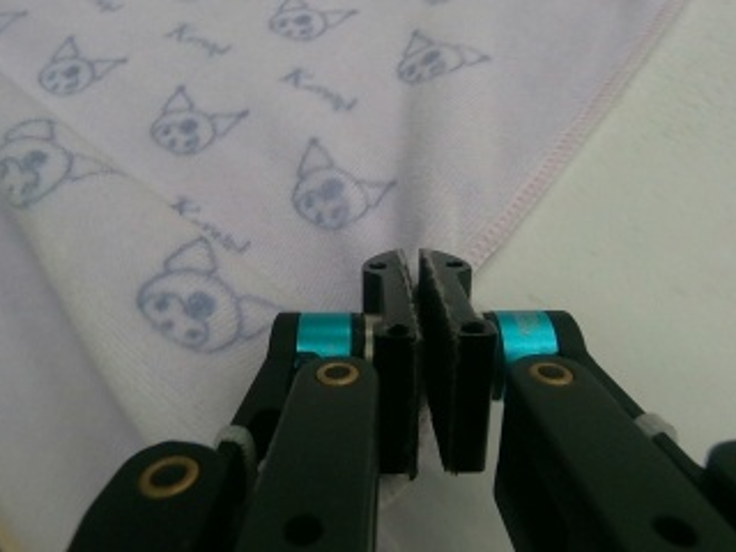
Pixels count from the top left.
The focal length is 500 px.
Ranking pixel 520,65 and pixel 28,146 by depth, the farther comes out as pixel 520,65.
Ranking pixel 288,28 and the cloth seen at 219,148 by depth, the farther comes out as pixel 288,28.
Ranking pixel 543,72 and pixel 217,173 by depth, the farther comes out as pixel 543,72.
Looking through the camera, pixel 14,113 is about 5.9 inches away.
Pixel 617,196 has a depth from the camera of 5.2 inches.
